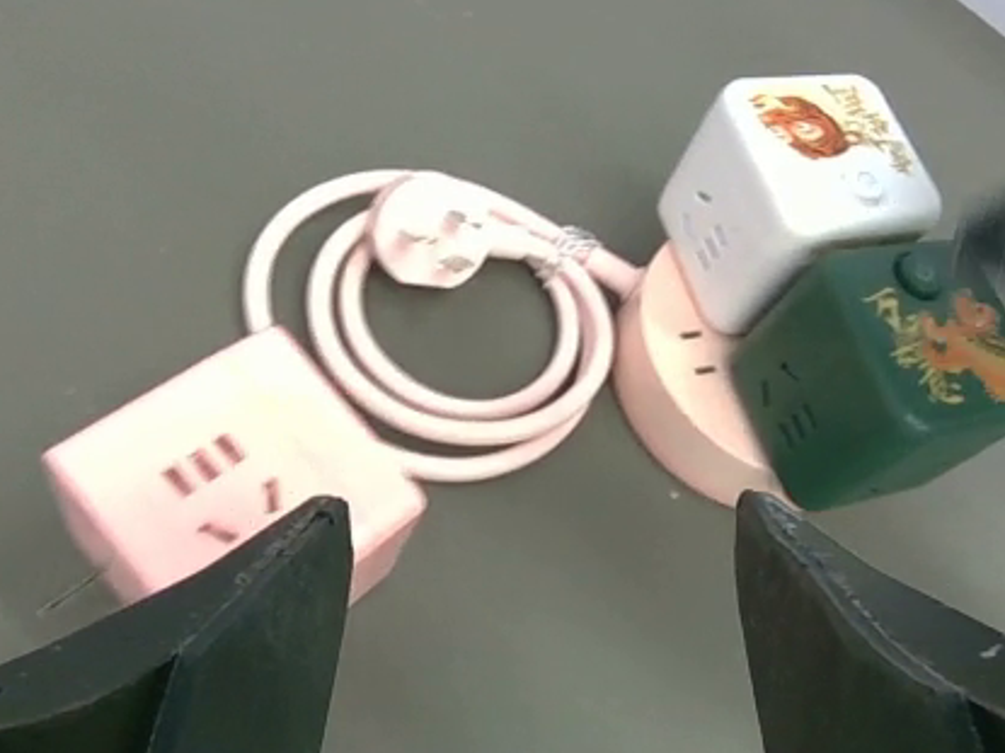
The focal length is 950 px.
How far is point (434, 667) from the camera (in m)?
0.258
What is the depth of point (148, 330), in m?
0.278
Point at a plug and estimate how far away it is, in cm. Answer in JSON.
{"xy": [797, 165], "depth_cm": 26.4}
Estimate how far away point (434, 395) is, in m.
0.291
